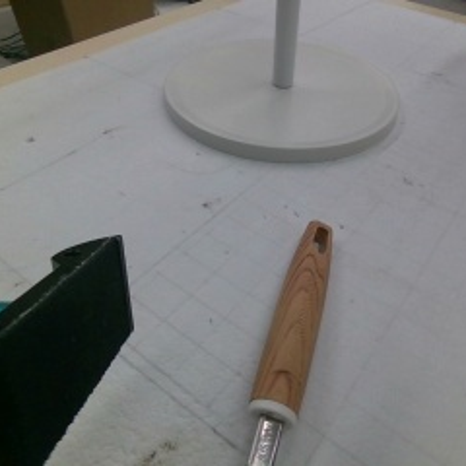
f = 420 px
<question>In this image, is the handle at [284, 364] narrower than 1.5 in? Answer yes or no.</question>
<answer>Yes.</answer>
